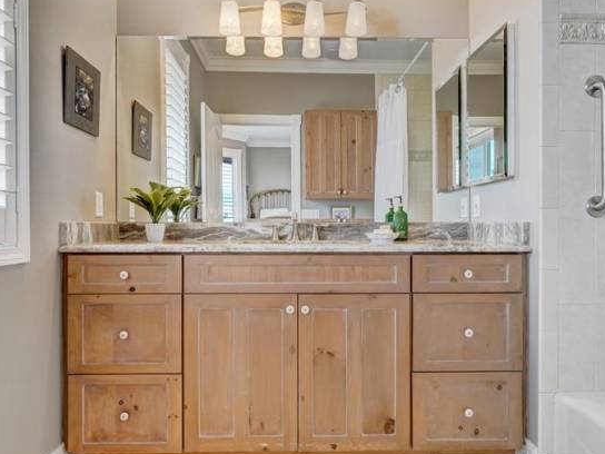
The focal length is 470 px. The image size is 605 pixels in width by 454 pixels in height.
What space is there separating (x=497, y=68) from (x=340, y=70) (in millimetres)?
763

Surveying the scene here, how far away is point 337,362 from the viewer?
6.04 feet

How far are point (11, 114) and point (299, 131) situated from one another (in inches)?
52.6

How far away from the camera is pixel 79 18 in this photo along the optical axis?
77.1 inches

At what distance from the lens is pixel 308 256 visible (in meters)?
1.84

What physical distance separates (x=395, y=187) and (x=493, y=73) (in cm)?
69

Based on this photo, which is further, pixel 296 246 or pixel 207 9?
pixel 207 9

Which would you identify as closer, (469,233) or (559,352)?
(559,352)

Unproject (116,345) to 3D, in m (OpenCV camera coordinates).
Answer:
(-0.72, 0.46, 1.80)

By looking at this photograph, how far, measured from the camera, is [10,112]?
1481 mm

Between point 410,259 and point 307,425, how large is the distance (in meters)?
0.77

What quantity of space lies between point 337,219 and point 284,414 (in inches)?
40.4

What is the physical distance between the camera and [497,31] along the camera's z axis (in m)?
2.07

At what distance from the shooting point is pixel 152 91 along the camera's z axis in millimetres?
2419

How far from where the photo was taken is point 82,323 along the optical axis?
1800 mm

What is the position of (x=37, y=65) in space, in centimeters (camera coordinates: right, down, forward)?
(-93, -57, 162)

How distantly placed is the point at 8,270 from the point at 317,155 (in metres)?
1.49

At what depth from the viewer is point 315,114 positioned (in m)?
2.44

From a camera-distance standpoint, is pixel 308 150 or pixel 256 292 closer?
pixel 256 292

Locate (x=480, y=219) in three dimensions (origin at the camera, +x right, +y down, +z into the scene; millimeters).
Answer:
(870, -36, 2302)

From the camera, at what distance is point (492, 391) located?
186 centimetres
